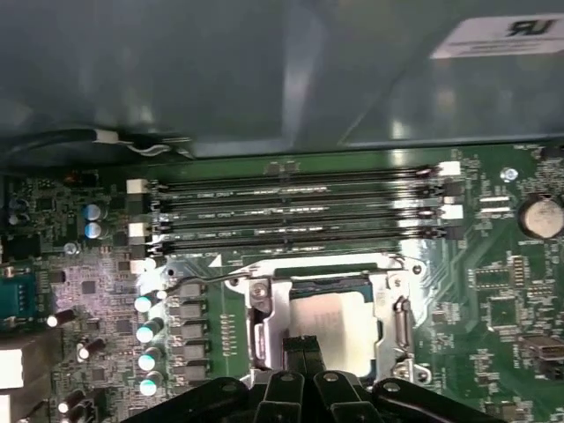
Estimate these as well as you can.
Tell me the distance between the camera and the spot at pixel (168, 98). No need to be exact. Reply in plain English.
That's 10 cm.
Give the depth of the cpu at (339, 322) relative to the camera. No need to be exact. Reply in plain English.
Roughly 17 cm from the viewpoint.
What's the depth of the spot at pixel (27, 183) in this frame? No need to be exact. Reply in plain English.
About 18 cm.
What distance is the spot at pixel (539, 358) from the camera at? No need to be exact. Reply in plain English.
18 cm from the camera.
